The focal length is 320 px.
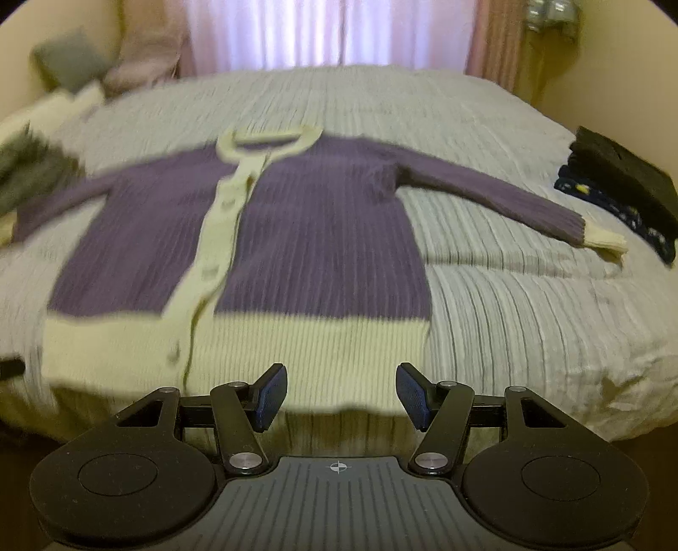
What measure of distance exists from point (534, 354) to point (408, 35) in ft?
6.450

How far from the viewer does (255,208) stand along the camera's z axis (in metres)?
0.357

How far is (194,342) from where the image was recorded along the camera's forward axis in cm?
23.7

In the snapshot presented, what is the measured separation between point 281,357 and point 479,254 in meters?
0.244

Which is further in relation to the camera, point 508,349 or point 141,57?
point 141,57

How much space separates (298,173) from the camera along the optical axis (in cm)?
43.1

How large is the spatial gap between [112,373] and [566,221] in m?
0.577

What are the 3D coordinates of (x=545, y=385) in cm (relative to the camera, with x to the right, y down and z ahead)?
(18.2, 8.3, 22.9)

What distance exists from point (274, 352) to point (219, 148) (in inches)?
19.06

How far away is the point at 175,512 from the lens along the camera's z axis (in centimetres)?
3.8

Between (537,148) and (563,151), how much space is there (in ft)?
0.364

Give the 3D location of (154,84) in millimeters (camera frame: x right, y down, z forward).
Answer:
(-984, -1099, 1174)

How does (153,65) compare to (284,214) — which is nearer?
(284,214)

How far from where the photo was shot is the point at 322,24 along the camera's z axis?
52.96 inches

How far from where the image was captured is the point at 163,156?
527 millimetres

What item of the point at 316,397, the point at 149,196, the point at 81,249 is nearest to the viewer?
the point at 316,397

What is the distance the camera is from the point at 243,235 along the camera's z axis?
330 millimetres

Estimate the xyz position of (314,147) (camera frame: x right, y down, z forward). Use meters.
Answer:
(-0.046, -0.259, 0.522)

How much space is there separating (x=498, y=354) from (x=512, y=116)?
0.910 m

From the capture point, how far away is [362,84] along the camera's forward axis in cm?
90.2

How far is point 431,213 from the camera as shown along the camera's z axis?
37.2cm

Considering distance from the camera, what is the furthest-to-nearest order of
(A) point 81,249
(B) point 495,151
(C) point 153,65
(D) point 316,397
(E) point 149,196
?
(C) point 153,65 → (B) point 495,151 → (E) point 149,196 → (A) point 81,249 → (D) point 316,397

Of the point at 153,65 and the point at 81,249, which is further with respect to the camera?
the point at 153,65
